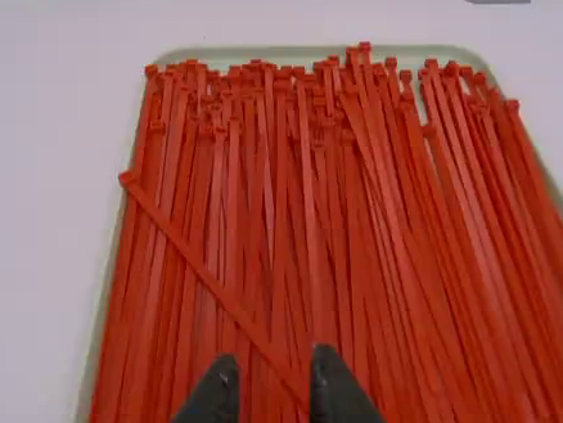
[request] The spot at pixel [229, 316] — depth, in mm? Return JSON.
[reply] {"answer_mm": 245}
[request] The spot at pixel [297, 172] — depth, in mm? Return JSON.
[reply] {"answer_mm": 308}
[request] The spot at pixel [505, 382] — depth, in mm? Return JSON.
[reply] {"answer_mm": 230}
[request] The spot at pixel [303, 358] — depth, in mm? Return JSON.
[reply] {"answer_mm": 233}
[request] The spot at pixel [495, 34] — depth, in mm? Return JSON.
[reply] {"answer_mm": 437}
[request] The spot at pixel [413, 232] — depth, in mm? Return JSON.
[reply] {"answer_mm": 281}
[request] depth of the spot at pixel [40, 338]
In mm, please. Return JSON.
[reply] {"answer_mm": 242}
